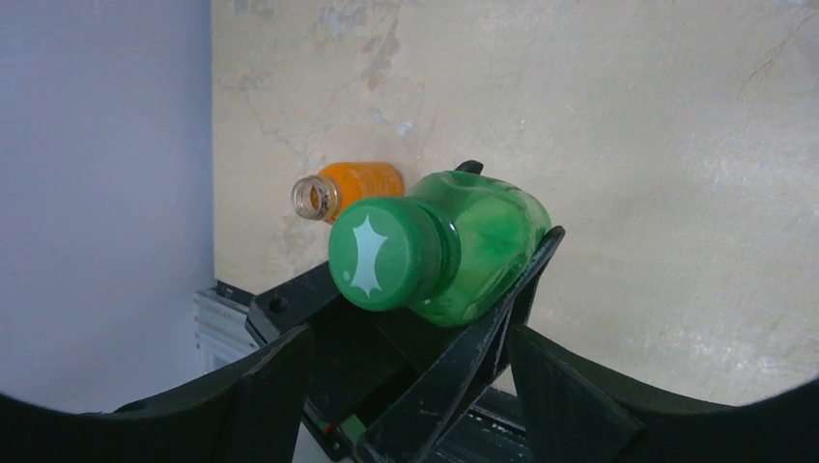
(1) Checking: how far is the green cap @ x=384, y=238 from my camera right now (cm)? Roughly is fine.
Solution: 10 centimeters
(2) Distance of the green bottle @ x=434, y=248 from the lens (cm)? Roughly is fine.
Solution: 11 centimeters
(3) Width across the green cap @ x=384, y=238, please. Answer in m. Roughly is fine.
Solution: 0.03 meters
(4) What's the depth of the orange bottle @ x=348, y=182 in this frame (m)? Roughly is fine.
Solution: 0.38 meters
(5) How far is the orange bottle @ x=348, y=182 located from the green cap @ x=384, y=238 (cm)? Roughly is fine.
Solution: 28 centimeters
